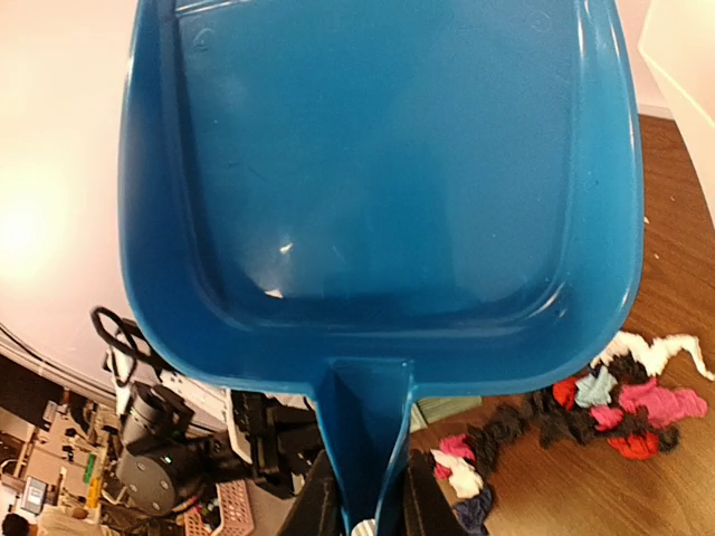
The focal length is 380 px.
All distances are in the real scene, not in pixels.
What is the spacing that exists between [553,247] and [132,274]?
10.1 cm

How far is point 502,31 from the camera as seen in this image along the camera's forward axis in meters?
0.079

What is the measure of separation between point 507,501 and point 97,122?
2.514ft

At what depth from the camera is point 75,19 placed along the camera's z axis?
36.7cm

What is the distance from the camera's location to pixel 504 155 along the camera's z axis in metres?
0.085

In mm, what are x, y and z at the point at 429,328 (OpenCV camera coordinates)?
(16, 15, 90)

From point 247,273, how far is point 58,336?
2.492 ft

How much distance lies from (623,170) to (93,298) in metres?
0.751

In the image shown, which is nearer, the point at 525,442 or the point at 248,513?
the point at 525,442

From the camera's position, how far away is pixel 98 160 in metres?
0.479

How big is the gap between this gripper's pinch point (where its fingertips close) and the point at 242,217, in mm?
74

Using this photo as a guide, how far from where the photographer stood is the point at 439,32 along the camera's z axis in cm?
8.1

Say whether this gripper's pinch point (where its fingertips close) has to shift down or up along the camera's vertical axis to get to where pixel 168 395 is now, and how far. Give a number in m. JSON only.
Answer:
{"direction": "down", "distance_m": 0.089}

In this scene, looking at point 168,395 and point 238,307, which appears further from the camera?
point 168,395

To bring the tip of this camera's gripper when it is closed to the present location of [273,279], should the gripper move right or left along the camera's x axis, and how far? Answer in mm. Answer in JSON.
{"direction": "left", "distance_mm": 25}

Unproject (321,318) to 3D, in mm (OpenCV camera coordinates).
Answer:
(-10, 13, 94)

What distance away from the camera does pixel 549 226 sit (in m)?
0.085

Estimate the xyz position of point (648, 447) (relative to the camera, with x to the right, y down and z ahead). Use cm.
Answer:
(27.6, 17.5, 26.4)

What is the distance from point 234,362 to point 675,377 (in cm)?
41.7

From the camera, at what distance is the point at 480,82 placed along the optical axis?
0.082 metres

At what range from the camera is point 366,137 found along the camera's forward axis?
88mm

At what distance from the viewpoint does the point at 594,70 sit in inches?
2.91

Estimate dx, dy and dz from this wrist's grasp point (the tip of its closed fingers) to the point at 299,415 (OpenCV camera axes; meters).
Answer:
(-0.061, 0.087, 0.244)

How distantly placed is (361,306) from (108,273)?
25.60 inches

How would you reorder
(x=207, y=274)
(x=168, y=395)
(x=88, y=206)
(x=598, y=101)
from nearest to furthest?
(x=598, y=101) → (x=207, y=274) → (x=168, y=395) → (x=88, y=206)

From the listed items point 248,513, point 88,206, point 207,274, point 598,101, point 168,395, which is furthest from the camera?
point 248,513

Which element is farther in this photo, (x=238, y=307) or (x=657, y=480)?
(x=657, y=480)
